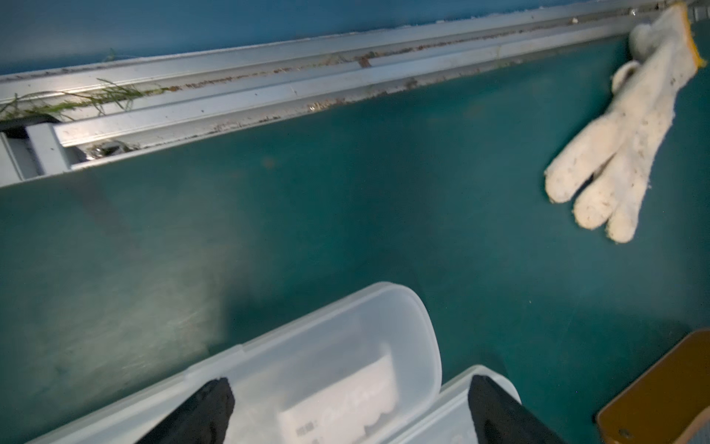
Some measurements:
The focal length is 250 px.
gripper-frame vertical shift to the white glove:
68mm up
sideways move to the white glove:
211mm to the right
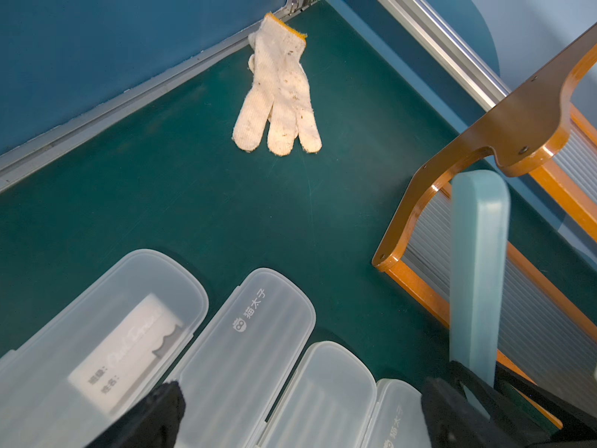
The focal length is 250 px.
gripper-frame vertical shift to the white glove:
99mm up
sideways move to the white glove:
29mm to the left
